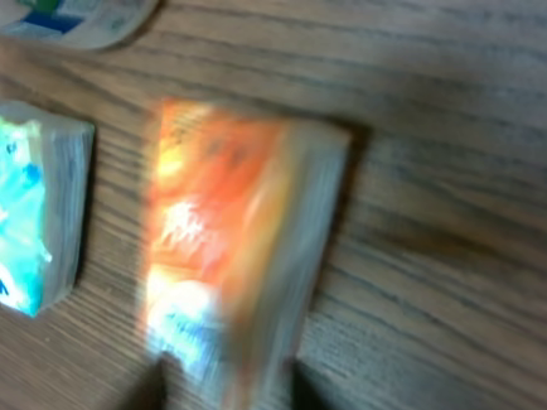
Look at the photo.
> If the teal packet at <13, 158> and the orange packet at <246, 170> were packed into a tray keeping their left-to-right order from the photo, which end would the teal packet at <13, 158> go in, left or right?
Left.
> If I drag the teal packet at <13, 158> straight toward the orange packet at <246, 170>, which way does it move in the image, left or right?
Right.
